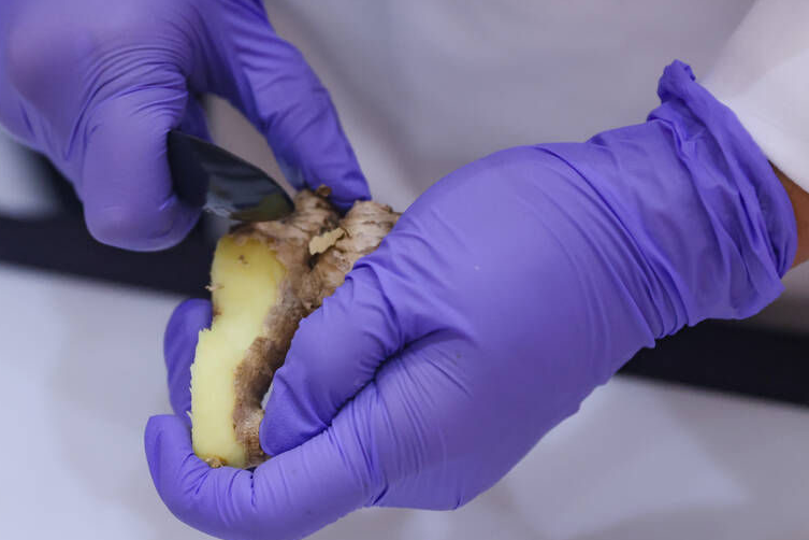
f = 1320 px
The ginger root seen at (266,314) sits 0.378 meters from the camera.
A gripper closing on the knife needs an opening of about 0.018 meters.
